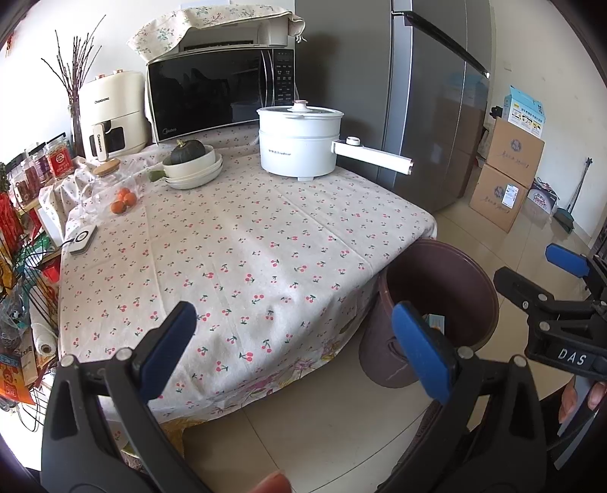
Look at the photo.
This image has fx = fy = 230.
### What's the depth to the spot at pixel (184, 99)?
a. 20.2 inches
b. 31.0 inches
a

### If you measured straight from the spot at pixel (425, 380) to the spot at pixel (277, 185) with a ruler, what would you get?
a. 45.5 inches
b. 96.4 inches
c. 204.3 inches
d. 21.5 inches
d

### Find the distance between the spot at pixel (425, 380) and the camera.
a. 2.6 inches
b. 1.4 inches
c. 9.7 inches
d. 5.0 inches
a

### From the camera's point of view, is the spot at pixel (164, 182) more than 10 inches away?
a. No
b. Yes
b

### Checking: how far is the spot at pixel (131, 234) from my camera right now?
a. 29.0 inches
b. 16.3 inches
b

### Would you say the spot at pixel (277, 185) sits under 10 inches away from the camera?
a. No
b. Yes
a

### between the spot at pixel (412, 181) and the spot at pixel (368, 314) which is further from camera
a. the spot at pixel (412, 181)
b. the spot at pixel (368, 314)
a

